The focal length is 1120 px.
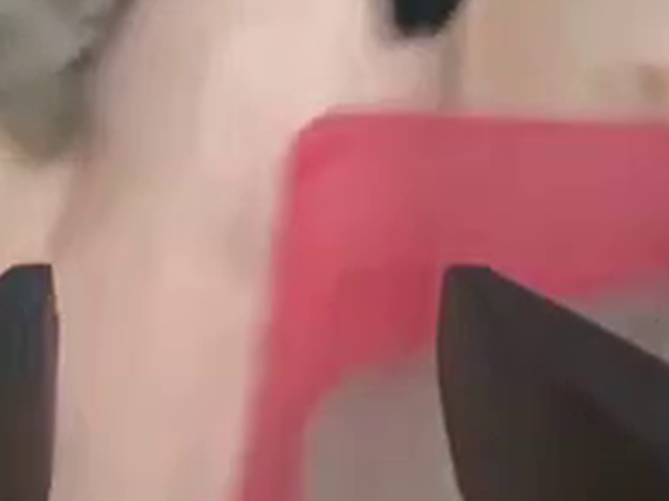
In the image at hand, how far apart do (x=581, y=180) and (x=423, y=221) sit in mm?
51

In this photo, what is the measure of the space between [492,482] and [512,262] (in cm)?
29.0

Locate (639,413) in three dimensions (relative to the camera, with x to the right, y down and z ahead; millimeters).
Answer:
(20, 10, 79)

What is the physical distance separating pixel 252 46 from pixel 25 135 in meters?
0.099

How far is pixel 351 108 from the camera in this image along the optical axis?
1.408ft

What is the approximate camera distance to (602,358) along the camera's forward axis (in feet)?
0.291

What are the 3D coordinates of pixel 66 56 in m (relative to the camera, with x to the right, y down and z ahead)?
(-0.098, -0.071, 0.394)

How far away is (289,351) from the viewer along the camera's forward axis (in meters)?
0.375

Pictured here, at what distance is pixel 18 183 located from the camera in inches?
16.43

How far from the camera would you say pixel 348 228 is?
1.239ft

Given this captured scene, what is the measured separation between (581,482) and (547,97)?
35.4cm

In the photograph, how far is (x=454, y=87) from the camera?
1.412 feet

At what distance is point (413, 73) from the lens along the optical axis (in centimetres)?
43.6

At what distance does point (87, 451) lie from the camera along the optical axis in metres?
0.362

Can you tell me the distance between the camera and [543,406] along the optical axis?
8.8 cm

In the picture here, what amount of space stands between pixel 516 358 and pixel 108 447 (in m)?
0.291

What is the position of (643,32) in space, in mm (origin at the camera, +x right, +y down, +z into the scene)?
(116, -84, 439)
